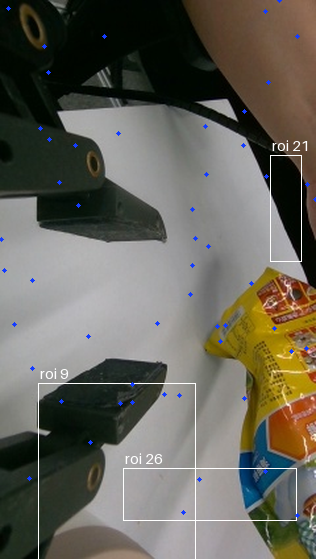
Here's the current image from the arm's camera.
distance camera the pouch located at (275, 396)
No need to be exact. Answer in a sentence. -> The distance between the camera and the pouch located at (275, 396) comes out to 19 cm.
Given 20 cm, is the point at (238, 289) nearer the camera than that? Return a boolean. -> false
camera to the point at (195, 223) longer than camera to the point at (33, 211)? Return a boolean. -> true
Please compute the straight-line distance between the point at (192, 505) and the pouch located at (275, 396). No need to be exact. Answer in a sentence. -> The actual distance between the point at (192, 505) and the pouch located at (275, 396) is close to 12 cm.
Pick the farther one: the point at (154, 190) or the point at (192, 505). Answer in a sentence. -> Checking the point at (154, 190) against the point at (192, 505), the farther from the camera turns out to be the point at (154, 190).
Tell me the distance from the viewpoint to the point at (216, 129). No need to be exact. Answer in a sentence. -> The camera sees the point at (216, 129) at a depth of 39 cm.
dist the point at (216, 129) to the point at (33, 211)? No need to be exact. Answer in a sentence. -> Measured in 3D, the distance from the point at (216, 129) to the point at (33, 211) is 30 cm.
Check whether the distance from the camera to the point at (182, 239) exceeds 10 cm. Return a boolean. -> true
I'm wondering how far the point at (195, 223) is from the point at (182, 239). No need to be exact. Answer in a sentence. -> The point at (182, 239) and the point at (195, 223) are 3 cm apart.
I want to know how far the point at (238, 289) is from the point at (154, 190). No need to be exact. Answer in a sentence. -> The point at (238, 289) and the point at (154, 190) sit about 15 cm from each other.
